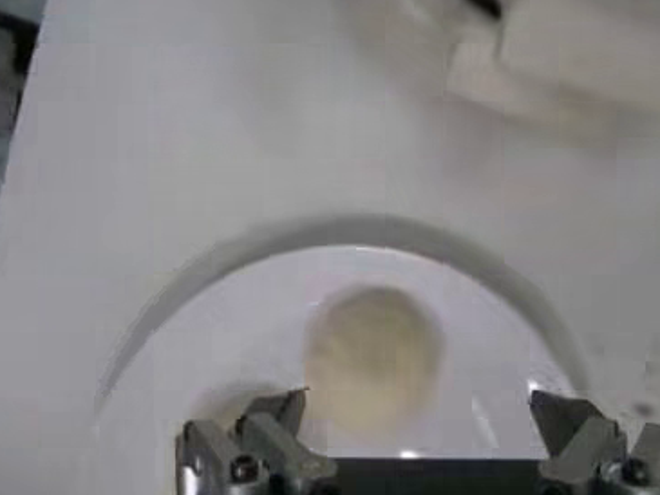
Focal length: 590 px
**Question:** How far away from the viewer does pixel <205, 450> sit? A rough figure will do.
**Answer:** about 16 centimetres

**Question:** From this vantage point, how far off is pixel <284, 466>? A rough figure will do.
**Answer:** about 16 centimetres

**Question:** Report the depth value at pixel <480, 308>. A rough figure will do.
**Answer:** about 34 centimetres

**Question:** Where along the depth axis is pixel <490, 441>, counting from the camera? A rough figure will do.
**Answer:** about 35 centimetres

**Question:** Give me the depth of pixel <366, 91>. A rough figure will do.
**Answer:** about 37 centimetres

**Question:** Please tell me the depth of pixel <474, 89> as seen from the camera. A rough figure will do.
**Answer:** about 35 centimetres

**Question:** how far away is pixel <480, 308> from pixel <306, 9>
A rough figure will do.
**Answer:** about 21 centimetres

